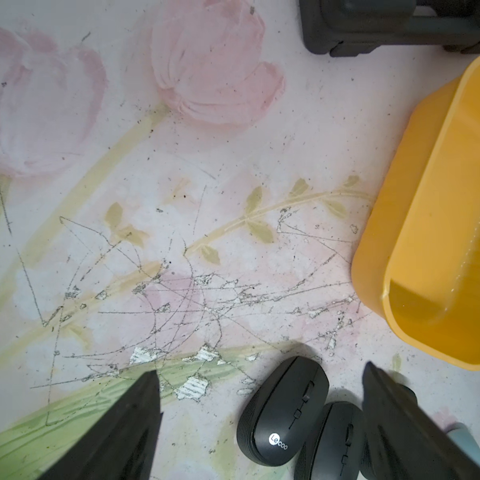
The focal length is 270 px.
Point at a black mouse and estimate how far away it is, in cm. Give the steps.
Location: (285, 405)
Edge pixels: (254, 393), (312, 428)
Apparent span = √((312 - 254)² + (428 - 393)²) = 68 px
Physical span ≈ 5.9 cm
Distance from the camera = focal length · physical span / apparent span = 270 · 5.9 / 68 = 23.4 cm
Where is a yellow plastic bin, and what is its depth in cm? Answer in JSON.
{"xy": [451, 254], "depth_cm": 30.0}
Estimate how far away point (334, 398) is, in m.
0.277
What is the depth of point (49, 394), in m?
0.208
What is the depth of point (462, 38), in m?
0.248
